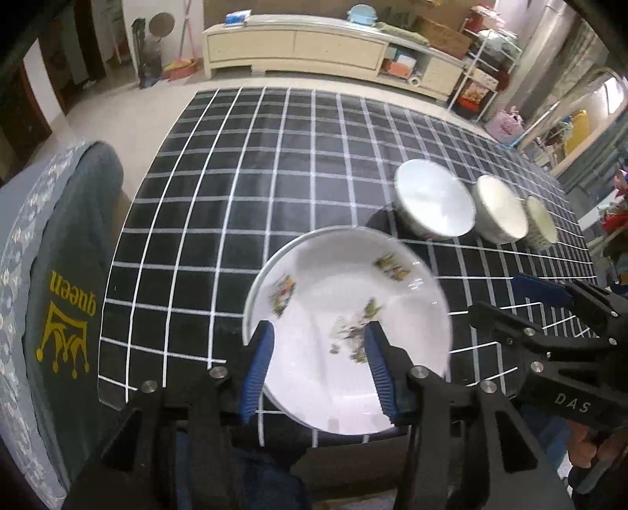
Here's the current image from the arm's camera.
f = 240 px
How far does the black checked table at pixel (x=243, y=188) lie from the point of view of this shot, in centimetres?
28.9 centimetres
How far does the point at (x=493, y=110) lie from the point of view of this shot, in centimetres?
125.6 centimetres
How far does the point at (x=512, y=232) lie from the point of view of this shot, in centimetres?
28.2 centimetres
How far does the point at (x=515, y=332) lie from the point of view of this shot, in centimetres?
9.6 centimetres
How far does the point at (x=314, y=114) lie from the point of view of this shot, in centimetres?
37.4 centimetres
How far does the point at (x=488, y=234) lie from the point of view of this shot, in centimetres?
28.7 centimetres
